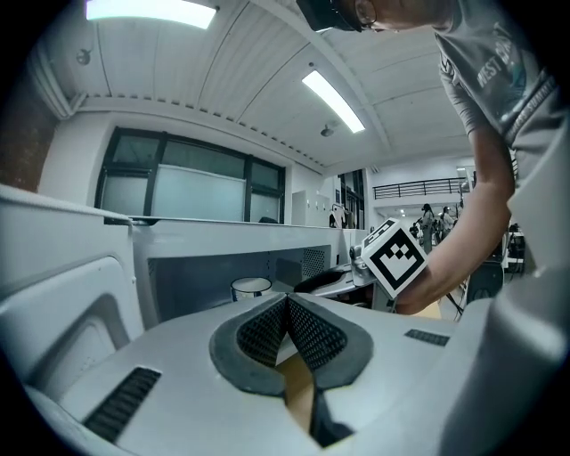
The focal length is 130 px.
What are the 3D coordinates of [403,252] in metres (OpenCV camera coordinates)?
(0.132, 0.027, 0.122)

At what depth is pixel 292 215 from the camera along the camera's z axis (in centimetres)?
303.3

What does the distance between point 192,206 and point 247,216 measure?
105.1cm

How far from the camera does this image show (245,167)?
274.8 cm

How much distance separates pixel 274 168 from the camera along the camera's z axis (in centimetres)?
323.1

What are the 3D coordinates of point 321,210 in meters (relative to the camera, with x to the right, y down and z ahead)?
(0.861, -0.424, 3.116)

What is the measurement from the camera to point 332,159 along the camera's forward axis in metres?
3.37

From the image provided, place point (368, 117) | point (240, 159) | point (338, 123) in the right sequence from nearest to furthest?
1. point (368, 117)
2. point (338, 123)
3. point (240, 159)

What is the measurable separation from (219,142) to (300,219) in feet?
7.38

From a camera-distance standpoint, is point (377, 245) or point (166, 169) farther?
point (166, 169)

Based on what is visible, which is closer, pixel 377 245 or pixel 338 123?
pixel 377 245

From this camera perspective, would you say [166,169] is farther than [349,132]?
No

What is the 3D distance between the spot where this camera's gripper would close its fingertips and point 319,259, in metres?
0.22

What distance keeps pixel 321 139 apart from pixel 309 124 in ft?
1.78

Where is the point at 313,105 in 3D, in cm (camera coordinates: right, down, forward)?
(43.1, -194.6, 166.1)

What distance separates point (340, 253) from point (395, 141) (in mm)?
3491

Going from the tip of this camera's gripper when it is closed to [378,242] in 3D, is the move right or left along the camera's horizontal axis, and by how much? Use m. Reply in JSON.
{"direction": "right", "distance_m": 0.102}

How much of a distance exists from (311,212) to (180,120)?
299.3 cm

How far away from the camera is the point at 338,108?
4.280 ft

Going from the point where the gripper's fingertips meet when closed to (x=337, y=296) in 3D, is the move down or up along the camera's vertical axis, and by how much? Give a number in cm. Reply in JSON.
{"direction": "down", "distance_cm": 4.1}

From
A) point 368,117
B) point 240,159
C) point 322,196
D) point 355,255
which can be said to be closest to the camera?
point 355,255

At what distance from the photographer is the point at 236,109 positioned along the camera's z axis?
1.71 meters

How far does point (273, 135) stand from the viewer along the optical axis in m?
2.46

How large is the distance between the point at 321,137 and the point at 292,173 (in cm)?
104.5

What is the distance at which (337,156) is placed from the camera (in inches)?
124.52

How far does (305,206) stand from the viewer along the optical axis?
2.75 m

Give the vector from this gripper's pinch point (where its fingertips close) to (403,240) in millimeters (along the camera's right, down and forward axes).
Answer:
(125, -39, 14)
